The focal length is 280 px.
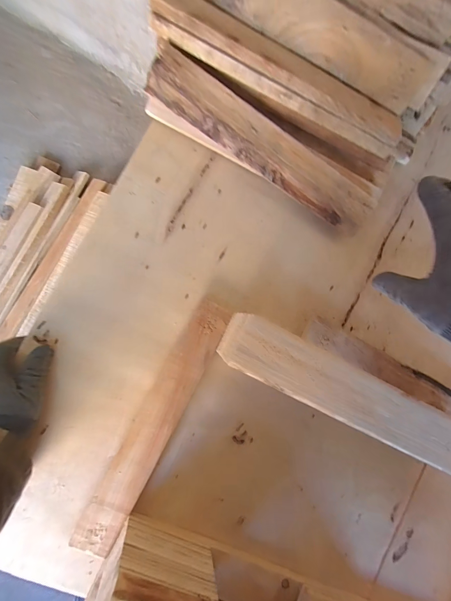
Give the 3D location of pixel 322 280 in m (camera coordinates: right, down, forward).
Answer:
(0.150, -0.031, 0.436)

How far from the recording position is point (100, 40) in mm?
850

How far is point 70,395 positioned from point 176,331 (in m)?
0.16

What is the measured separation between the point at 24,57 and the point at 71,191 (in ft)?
1.49

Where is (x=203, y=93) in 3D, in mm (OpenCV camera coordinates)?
(-28, -263, 359)

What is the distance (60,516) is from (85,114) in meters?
1.13

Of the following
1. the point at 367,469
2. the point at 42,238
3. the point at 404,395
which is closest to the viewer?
the point at 404,395

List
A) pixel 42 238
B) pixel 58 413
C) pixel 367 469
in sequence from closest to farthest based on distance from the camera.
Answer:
pixel 58 413, pixel 367 469, pixel 42 238

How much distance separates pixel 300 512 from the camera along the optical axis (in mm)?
415

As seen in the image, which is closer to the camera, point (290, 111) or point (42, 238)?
point (290, 111)

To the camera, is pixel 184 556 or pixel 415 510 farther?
pixel 415 510

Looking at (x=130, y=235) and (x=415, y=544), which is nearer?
(x=130, y=235)

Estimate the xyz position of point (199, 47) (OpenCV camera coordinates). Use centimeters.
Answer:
(-3.2, -31.3, 34.9)

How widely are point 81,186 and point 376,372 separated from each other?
96.4 centimetres

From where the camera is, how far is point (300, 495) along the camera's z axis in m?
0.42

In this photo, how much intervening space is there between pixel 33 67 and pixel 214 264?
1045mm

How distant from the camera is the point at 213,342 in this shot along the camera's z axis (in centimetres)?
38.7

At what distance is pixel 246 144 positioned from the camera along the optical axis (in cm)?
38.1

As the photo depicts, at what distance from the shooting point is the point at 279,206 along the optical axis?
16.79 inches

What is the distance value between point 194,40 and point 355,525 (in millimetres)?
707

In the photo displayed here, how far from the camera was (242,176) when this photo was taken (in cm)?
41.6

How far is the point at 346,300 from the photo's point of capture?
444 millimetres

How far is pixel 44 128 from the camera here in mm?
933
